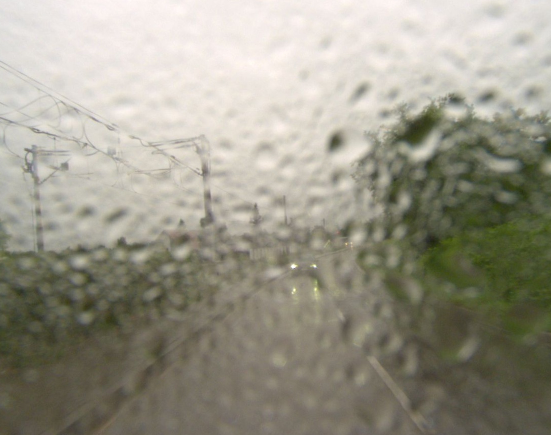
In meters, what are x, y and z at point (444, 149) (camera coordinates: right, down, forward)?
(9.09, -3.58, 25.01)

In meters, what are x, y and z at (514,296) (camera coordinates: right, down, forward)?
(5.51, 1.83, 10.37)

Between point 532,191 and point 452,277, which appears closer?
point 452,277

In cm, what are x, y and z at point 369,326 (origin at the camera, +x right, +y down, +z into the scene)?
(215, 249, 1021)

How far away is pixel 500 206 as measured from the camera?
2761 cm

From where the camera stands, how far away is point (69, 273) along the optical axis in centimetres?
817

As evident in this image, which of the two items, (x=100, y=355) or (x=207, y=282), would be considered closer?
(x=100, y=355)

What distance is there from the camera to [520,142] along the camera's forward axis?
79.2ft

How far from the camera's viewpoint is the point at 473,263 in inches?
490

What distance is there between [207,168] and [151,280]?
10038mm

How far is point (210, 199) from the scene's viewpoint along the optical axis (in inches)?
837

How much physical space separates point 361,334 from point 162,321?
4.99 meters

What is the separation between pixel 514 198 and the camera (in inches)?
954

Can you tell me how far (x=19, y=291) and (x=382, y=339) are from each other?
6.24 meters

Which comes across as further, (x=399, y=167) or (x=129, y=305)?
(x=399, y=167)

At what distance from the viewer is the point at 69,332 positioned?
25.4 feet

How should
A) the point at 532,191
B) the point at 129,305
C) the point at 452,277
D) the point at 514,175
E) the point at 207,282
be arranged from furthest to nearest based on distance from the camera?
the point at 514,175 > the point at 532,191 > the point at 207,282 > the point at 452,277 > the point at 129,305

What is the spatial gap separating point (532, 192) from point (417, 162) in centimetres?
601

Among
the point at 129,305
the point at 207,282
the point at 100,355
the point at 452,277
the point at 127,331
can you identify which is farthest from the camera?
the point at 207,282

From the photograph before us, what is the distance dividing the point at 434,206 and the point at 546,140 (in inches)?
394

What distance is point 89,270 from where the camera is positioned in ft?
28.4

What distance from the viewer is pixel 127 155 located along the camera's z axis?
698 inches

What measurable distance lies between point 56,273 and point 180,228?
232 ft
